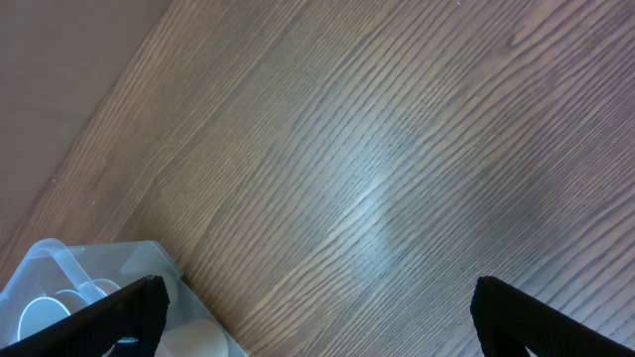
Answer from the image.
1. Which one is closer to the lens, pixel [242, 26] or pixel [62, 278], in this image?
pixel [62, 278]
2. How far away does pixel [60, 159] sit from the point where this was shot?
49.7 cm
3. From this vantage point, how far off is pixel [448, 173]?
32.9 cm
4. Checking: how far is pixel [87, 282] from my camera right now?
30.1 cm
